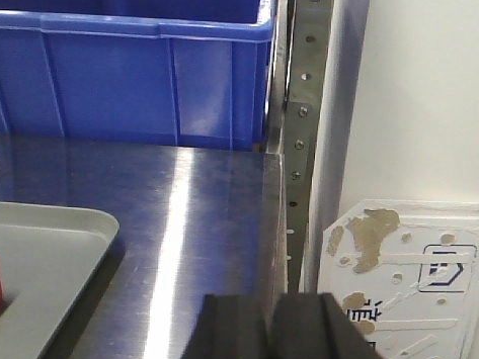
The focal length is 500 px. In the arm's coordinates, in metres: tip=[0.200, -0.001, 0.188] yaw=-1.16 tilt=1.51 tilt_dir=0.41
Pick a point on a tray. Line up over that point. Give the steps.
Tray: pixel (34, 270)
Going straight down, the gripper lands: below the picture
Offset right in the picture ≈ -0.154 m
Offset up in the picture ≈ 0.193 m
Picture right, in the arm's axes = (cos(yaw), sin(yaw)) = (cos(-1.16), sin(-1.16)) = (0.399, -0.917)
Picture up, in the arm's axes = (-sin(yaw), cos(yaw)) = (0.917, 0.399)
Move = offset right * picture right + offset up * picture up = -0.154 * (0.399, -0.917) + 0.193 * (0.917, 0.399) = (0.116, 0.218) m
New position = tip + move = (0.200, -0.001) + (0.116, 0.218) = (0.316, 0.217) m
Distance to move = sqrt(0.116^2 + 0.218^2) = 0.247 m
Already lined up (within 0.02 m)? 0.247 >= 0.02, so no
